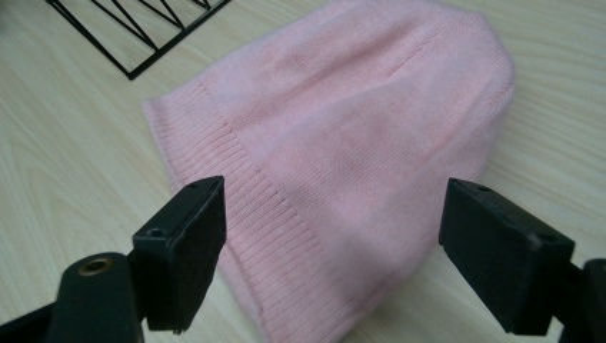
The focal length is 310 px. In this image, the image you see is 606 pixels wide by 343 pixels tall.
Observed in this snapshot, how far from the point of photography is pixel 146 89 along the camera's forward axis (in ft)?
0.844

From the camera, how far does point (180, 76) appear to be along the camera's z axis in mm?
257

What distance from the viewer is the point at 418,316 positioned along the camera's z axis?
152 mm

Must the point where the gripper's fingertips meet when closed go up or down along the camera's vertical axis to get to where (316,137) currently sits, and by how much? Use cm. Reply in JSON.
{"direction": "up", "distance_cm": 2.7}

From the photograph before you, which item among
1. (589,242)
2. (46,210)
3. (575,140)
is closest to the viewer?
(589,242)

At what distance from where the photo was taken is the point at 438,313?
15.0cm

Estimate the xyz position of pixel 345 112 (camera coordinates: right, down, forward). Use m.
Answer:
(0.026, -0.036, 0.191)

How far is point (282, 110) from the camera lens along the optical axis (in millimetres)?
206

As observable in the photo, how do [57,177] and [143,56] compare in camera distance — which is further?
[143,56]

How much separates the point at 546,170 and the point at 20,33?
0.483 meters

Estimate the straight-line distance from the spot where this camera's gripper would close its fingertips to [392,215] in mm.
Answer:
69

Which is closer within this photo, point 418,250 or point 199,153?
point 418,250

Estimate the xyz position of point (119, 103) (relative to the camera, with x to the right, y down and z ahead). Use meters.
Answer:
(-0.152, -0.056, 0.256)

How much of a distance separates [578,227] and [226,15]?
0.970ft

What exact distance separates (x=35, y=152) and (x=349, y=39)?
10.34 inches

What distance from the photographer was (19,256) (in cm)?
21.1

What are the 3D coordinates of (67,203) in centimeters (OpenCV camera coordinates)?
(-16.9, 2.3, 22.2)

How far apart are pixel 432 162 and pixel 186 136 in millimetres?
157

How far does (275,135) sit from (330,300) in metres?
0.102

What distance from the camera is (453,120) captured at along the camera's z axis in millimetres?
183

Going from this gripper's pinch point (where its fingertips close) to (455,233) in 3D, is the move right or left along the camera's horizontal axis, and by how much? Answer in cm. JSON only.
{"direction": "right", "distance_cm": 3.6}

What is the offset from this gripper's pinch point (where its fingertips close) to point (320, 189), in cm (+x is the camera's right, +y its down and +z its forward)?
(0.2, 0.4, 6.5)

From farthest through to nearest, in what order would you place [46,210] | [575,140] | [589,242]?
[46,210]
[575,140]
[589,242]

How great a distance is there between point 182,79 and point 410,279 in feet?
0.735

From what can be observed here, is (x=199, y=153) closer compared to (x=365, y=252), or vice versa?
(x=365, y=252)

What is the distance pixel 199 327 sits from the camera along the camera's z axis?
0.169 meters

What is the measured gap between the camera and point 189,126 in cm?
21.3
